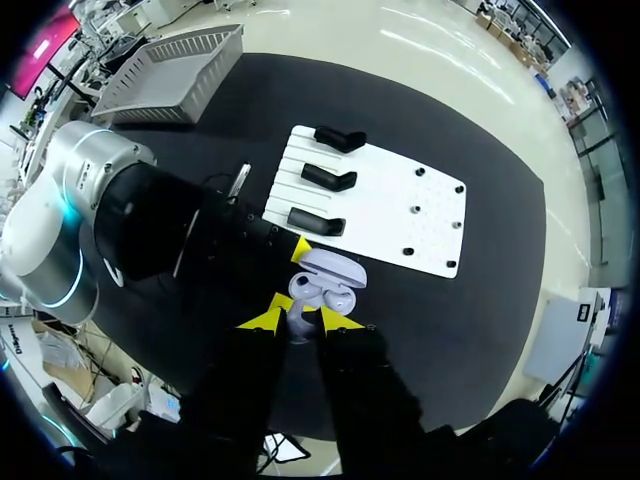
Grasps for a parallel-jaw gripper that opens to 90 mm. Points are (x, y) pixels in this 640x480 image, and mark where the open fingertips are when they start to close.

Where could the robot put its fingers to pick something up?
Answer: [[322, 196], [330, 167]]

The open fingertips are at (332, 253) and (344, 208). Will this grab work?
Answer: Yes

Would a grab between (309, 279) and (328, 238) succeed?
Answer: No

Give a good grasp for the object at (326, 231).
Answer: [[310, 242], [319, 208]]

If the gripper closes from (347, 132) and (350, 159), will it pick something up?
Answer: Yes

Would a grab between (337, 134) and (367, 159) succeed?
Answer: No

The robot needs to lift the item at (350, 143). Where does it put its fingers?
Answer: [[310, 130], [365, 158]]

